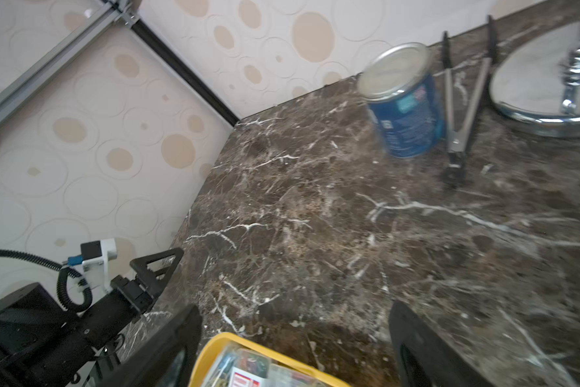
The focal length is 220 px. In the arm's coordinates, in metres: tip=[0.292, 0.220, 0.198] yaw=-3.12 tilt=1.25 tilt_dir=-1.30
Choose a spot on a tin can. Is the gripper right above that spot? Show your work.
Tin can: pixel (395, 82)
Going straight down, the gripper lands at: (411, 357)
Gap right in the picture ≈ 0.084 m (as if seen from straight overhead; perspective puts the point's pixel left of the landing spot)
Gap up in the picture ≈ 0.227 m
Picture right, in the arm's axes = (cos(yaw), sin(yaw)) = (cos(-3.12), sin(-3.12)) = (-1.000, -0.022)
Picture up, in the arm's axes = (-sin(yaw), cos(yaw)) = (0.022, -1.000)
Move = gap right × picture right + gap up × picture up = 0.084 × (-1.000, -0.022) + 0.227 × (0.022, -1.000) = (-0.079, -0.229) m
New position = tip + move = (0.292, 0.220) + (-0.079, -0.229) = (0.213, -0.009) m
Length of the move = √((-0.079)² + (-0.229)²) = 0.242 m
Lined up (within 0.02 m)? 0.242 ≥ 0.02, so no
